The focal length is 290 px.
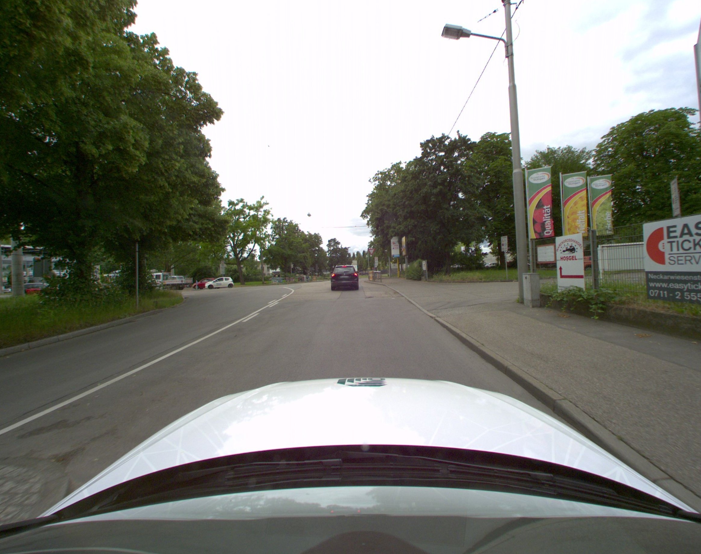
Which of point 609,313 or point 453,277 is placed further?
point 453,277

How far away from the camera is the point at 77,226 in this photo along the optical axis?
37.9ft

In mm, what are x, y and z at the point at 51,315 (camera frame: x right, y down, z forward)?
(-8537, 1070, 8651)

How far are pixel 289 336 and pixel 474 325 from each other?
13.7ft

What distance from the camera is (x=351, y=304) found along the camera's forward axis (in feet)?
39.0

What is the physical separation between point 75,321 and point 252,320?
536 centimetres

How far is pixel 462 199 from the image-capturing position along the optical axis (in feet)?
70.6

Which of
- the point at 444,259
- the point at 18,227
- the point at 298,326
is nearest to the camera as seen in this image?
the point at 298,326

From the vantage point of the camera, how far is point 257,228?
45325mm

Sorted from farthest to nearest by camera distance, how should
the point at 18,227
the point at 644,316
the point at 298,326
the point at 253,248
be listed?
the point at 253,248, the point at 18,227, the point at 298,326, the point at 644,316

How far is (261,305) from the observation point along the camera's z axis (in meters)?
12.8

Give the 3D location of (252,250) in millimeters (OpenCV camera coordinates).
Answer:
(-15348, -4208, 46612)

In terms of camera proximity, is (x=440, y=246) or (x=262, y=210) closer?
(x=440, y=246)

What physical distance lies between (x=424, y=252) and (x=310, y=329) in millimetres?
20772

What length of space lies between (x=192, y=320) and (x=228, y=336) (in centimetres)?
397

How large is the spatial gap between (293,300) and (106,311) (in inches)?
270

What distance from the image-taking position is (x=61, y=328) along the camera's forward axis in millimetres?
8563

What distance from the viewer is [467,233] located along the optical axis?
2127cm

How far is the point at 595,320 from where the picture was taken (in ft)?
18.8

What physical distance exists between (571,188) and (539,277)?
768 inches

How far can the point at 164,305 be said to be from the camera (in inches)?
604

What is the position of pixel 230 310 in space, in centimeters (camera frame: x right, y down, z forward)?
(-495, 134, 1230)

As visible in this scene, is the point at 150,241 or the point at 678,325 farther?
the point at 150,241
